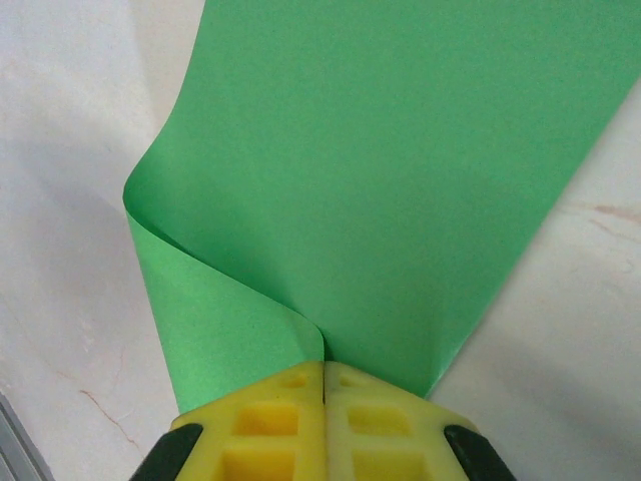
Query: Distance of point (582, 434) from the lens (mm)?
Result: 68
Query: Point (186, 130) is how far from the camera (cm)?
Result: 11.3
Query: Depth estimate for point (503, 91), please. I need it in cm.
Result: 6.9
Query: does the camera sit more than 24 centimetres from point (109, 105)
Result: no
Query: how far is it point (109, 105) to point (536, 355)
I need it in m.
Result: 0.143
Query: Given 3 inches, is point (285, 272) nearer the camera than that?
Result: no
